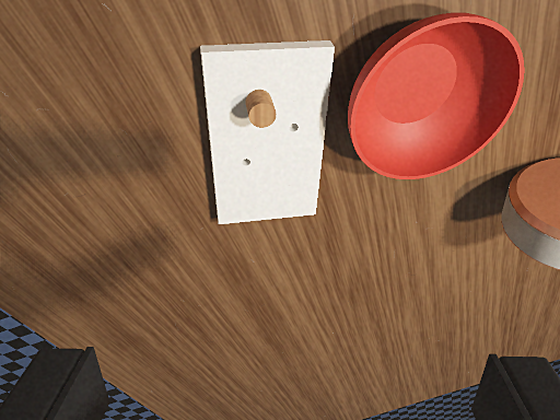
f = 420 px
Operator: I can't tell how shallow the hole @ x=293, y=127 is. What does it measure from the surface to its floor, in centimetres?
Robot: 0.5
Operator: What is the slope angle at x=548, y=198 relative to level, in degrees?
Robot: 90
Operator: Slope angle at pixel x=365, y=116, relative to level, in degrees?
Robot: 36
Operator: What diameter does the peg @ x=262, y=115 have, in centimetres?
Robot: 1.4
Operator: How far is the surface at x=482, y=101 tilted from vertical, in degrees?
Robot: 40
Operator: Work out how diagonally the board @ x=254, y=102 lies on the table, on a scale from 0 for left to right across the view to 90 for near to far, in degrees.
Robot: 89
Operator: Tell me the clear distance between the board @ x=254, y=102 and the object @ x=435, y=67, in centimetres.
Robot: 1.2
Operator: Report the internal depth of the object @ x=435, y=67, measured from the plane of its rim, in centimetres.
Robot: 2.8
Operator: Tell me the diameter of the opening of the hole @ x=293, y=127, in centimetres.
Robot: 0.6
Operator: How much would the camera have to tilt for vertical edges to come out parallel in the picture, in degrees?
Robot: 46
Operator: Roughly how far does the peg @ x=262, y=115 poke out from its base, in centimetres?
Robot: 1.5
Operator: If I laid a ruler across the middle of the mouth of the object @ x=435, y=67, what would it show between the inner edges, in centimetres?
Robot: 9.0
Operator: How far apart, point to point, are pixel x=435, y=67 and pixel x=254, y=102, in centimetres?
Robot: 10.8
